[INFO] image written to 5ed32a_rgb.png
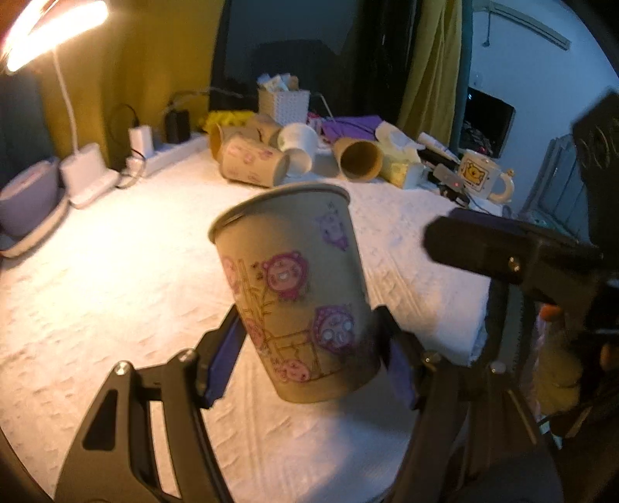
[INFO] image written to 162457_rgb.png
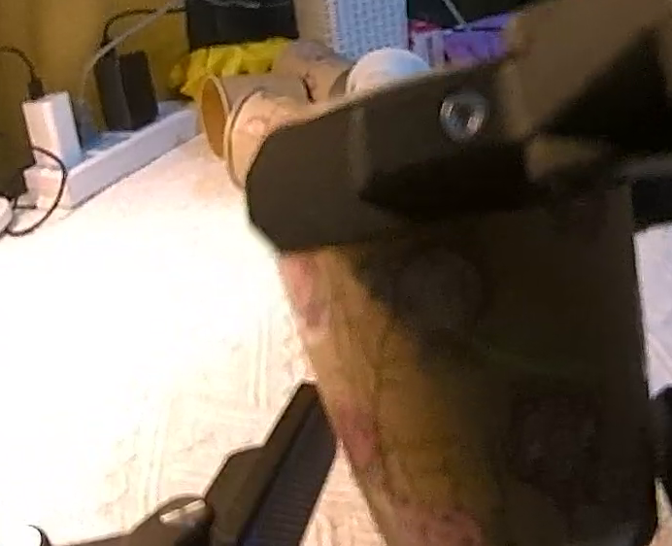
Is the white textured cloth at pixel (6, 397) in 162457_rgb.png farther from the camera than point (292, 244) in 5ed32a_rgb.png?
Yes.
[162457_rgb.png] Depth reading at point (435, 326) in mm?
About 80 mm.
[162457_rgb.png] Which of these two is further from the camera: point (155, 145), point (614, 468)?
Point (155, 145).
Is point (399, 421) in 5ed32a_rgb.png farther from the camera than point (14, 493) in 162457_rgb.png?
No.
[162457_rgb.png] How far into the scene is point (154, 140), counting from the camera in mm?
About 522 mm.
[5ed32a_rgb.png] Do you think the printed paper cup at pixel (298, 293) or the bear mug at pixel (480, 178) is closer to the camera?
The printed paper cup.
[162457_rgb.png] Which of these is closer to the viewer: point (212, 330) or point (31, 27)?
Point (212, 330).
